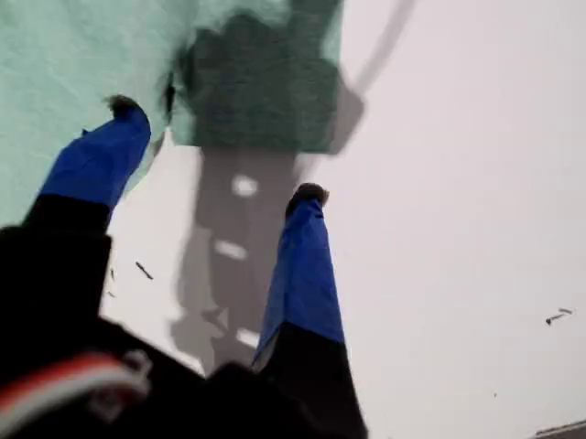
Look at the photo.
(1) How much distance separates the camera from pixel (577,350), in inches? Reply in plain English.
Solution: Its depth is about 6.9 inches.
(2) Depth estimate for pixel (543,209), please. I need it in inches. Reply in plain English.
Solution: Maybe 6.3 inches.
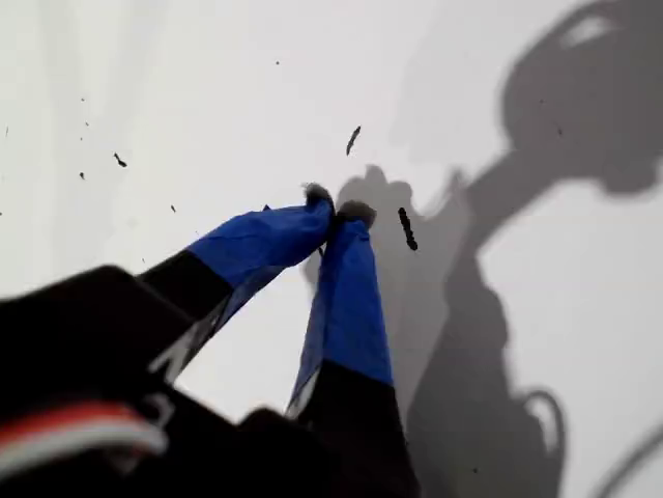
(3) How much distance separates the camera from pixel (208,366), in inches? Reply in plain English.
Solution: Its depth is about 8.1 inches.
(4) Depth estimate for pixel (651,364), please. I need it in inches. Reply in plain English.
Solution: Maybe 5.3 inches.
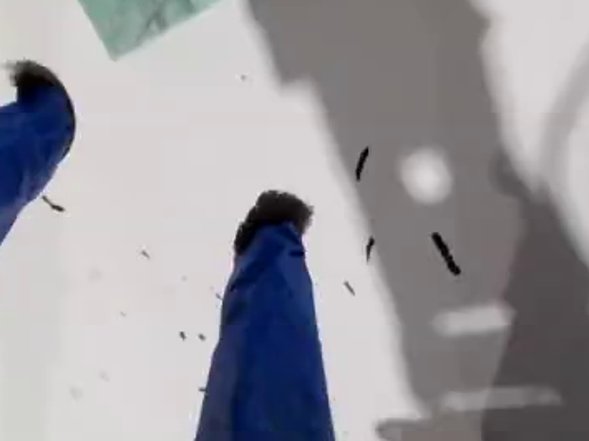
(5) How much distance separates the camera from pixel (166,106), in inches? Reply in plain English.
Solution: Its depth is about 9.8 inches.
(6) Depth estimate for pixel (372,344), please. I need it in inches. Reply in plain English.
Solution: Maybe 10.0 inches.
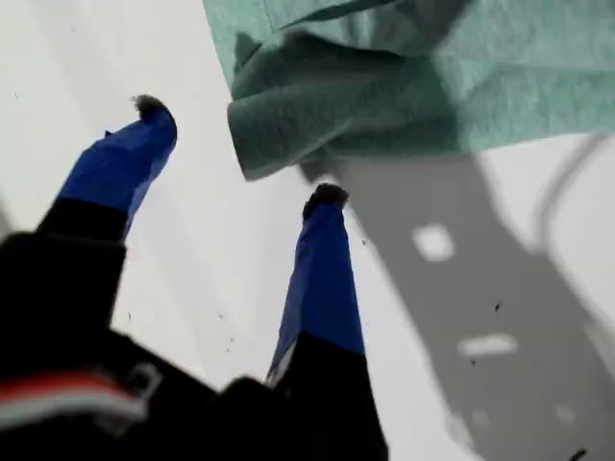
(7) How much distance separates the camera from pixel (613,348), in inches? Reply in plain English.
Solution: Its depth is about 7.4 inches.
